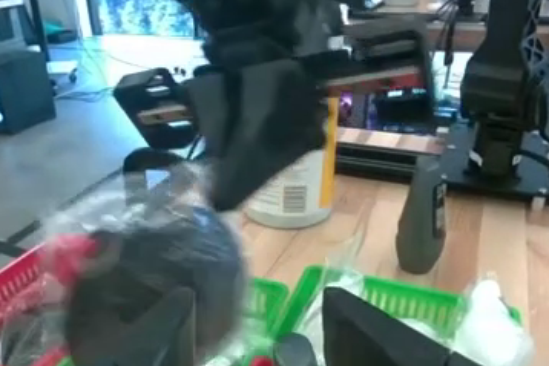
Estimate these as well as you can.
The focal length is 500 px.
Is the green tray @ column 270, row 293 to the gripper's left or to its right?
right

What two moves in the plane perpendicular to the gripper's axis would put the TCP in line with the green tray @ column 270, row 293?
right 1.1 inches / down 5.1 inches

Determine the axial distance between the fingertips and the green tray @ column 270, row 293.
9.6 inches

